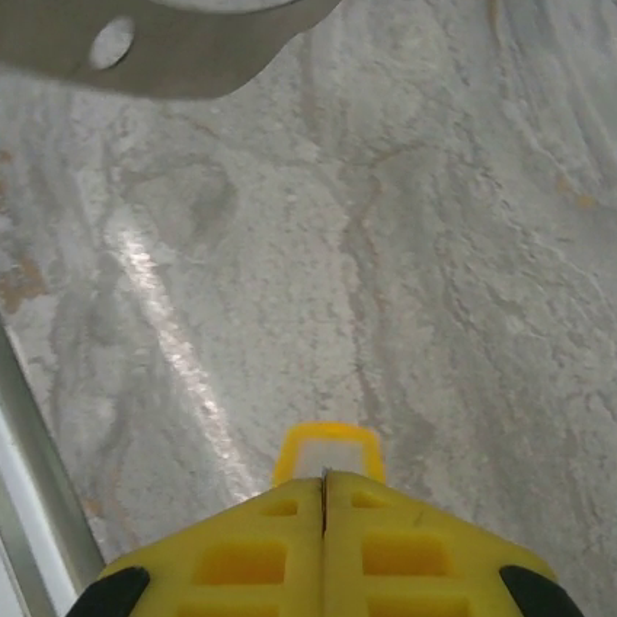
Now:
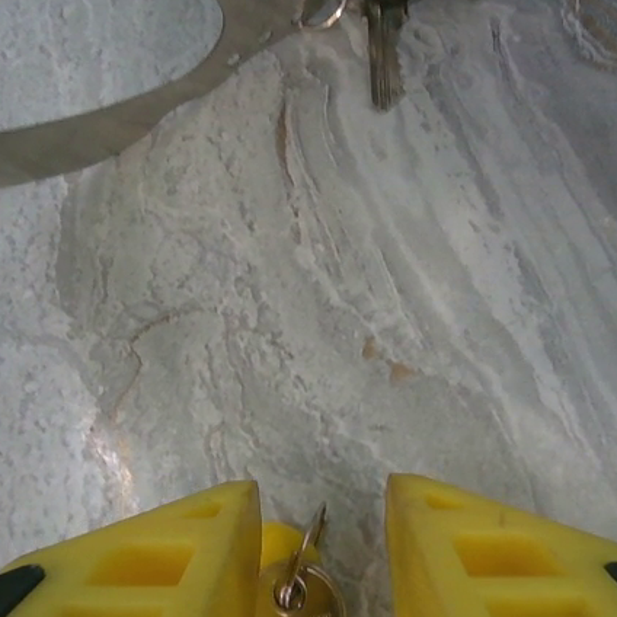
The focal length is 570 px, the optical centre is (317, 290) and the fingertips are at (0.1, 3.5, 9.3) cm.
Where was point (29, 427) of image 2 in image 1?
[294, 227]
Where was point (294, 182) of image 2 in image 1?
[502, 46]
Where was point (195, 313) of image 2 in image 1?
[421, 148]
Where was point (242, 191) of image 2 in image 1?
[457, 50]
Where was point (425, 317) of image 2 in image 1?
[605, 163]
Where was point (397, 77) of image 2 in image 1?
out of view
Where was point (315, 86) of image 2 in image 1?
out of view
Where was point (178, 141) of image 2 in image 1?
[399, 1]
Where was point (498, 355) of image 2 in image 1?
out of view
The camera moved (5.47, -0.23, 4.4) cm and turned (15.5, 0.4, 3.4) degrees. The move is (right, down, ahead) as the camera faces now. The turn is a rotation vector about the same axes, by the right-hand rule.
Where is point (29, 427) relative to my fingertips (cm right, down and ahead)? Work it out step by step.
Match in image 1: (294, 227)
Lens distortion: small
With the camera's turn undone = (294, 227) rotated by (-15.5, -0.4, -3.4) degrees = (291, 384)
Disparity in x = 291 − 29 = 262 px
Pixels from centre = 291 − 317 = -26 px
Depth = (focal length × move right − pixels from centre × move ahead) ÷ disparity = (570 × 5.47 − (-26) × 4.4) ÷ 262 = (3117.9 − (-114.4)) ÷ 262 = 3232.3 ÷ 262 = 12.3 cm
Right of the camera = (x − centre x) × depth ÷ focal length = (29 − 317) × 12.3 ÷ 570 = -6.2 cm
Down from the camera = (y − centre y) × depth ÷ focal length = (427 − 290) × 12.3 ÷ 570 = 3.0 cm
Offset = (right, down, depth) − fingertips = (-6.2, 3.0, 12.3) − (0.1, 3.5, 9.3) = (-6.3, -0.5, 3.0) cm
Between the fingers? no
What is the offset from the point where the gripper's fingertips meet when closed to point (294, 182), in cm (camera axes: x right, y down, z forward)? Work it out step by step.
Match in image 1: (502, 46)
Lens distortion: small
With the camera's turn undone = (502, 46) rotated by (-15.5, -0.4, -3.4) degrees = (475, 204)
Disparity in x = 475 − 294 = 181 px
Pixels from centre = 475 − 317 = 158 px
Depth = (focal length × move right − pixels from centre × move ahead) ÷ disparity = (570 × 5.47 − 158 × 4.4) ÷ 181 = (3117.9 − 695.2) ÷ 181 = 2422.7 ÷ 181 = 13.4 cm
Right of the camera = (x − centre x) × depth ÷ focal length = (294 − 317) × 13.4 ÷ 570 = -0.5 cm
Down from the camera = (y − centre y) × depth ÷ focal length = (182 − 290) × 13.4 ÷ 570 = -2.5 cm
Offset = (right, down, depth) − fingertips = (-0.5, -2.5, 13.4) − (0.1, 3.5, 9.3) = (-0.6, -6.0, 4.1) cm
Between the fingers? no
